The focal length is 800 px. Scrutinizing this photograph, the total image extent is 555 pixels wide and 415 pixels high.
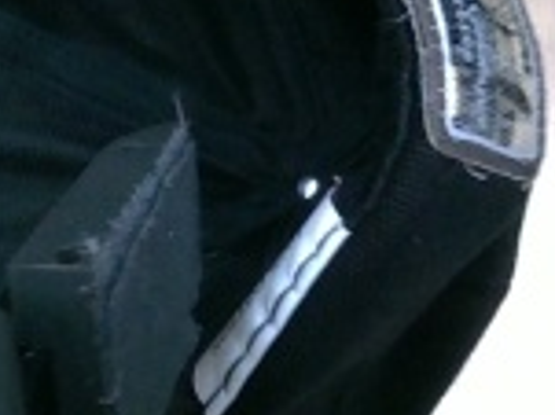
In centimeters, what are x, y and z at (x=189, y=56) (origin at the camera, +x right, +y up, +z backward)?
(-2.3, 4.1, -21.5)

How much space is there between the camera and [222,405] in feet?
0.27

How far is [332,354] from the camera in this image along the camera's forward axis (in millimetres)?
96

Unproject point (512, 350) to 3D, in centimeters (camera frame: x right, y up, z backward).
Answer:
(6.3, -3.8, -21.3)

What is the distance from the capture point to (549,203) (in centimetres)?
22.8

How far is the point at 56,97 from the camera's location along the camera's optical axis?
217mm

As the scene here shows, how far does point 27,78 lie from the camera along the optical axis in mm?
218

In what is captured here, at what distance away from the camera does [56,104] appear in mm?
217

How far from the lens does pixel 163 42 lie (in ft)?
0.70

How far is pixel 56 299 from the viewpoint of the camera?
0.231 ft

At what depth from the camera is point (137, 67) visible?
21.7cm
